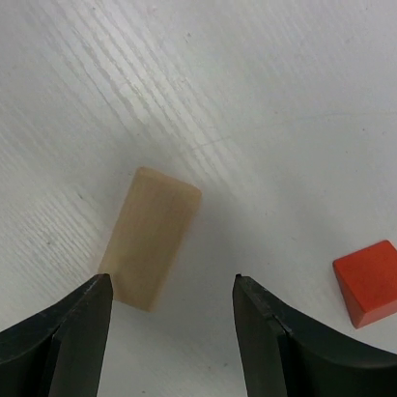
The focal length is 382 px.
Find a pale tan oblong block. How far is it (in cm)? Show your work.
Position in the image: (150, 236)
Opposite edges: (122, 302), (172, 177)
Span in pixels = sqrt((172 - 122)^2 + (302 - 177)^2) = 135 px
True span ≈ 6.3 cm
Depth = focal length * true span / span in pixels = 382 * 6.3 / 135 = 17.8 cm
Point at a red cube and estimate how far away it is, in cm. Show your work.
Position in the image: (377, 282)
Opposite edges: (365, 247), (391, 313)
Span in pixels = sqrt((391 - 365)^2 + (313 - 247)^2) = 71 px
True span ≈ 3.4 cm
Depth = focal length * true span / span in pixels = 382 * 3.4 / 71 = 18.3 cm
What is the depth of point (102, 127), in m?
0.165
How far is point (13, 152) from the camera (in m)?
0.165
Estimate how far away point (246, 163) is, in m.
0.171
